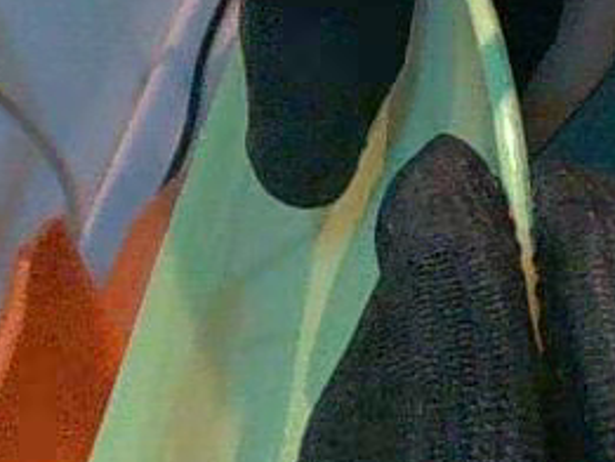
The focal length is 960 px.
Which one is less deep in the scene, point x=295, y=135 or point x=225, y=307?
Point x=295, y=135.
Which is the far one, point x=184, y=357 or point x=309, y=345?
Point x=184, y=357.
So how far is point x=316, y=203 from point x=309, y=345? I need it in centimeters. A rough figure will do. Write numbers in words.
Three centimetres.
